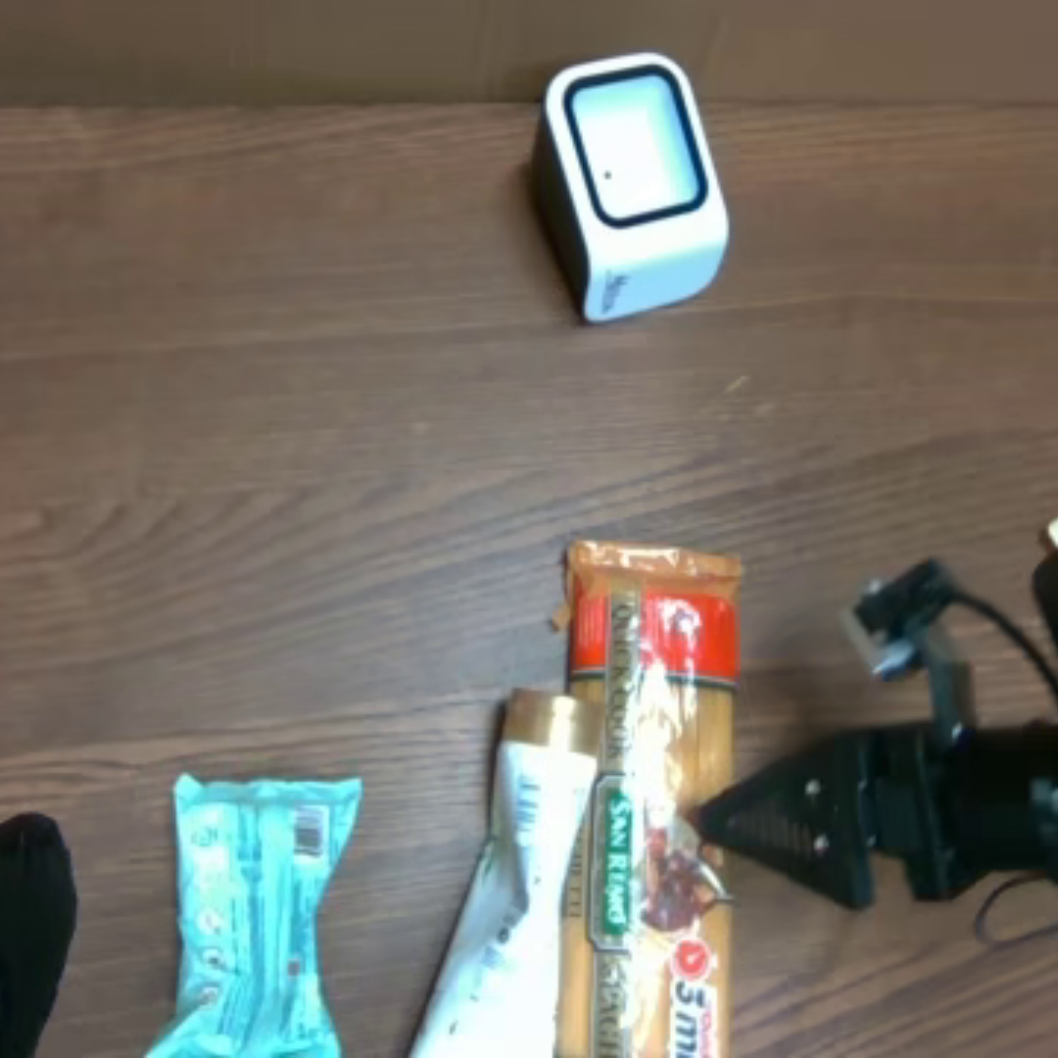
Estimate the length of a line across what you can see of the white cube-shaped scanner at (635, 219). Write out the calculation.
True size: about 14.0 cm
Opposite edges: (590, 62), (660, 305)
Size in the image = sqrt((660 - 590)^2 + (305 - 62)^2) = 253 px
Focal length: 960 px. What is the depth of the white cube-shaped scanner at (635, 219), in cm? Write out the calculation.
Distance = focal length * true size / size in the image = 960 * 14.0 / 253 = 53.1 cm
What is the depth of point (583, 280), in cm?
55.1
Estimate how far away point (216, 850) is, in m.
0.434
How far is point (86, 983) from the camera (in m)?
0.431
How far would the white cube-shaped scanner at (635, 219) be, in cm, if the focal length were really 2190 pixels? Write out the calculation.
Distance = focal length * true size / size in the image = 2190 * 14.0 / 253 = 121.2 cm
